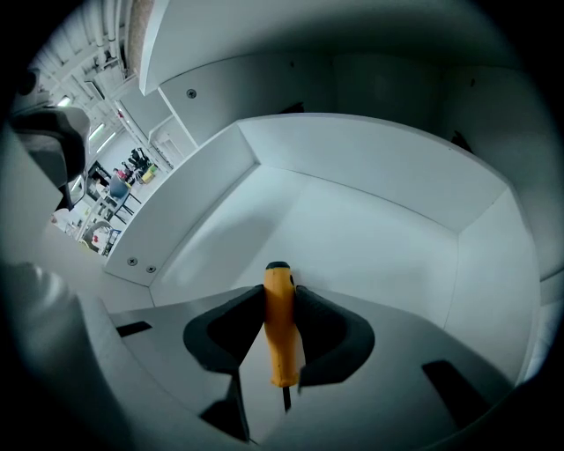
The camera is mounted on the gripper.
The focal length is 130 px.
How far off is the orange-handled screwdriver from whoever took this picture (centimeters)?
Around 9.0 centimeters.
Tell me the distance from the viewpoint to pixel 222,204. Give it in centimeters.
Around 19.6 centimeters.
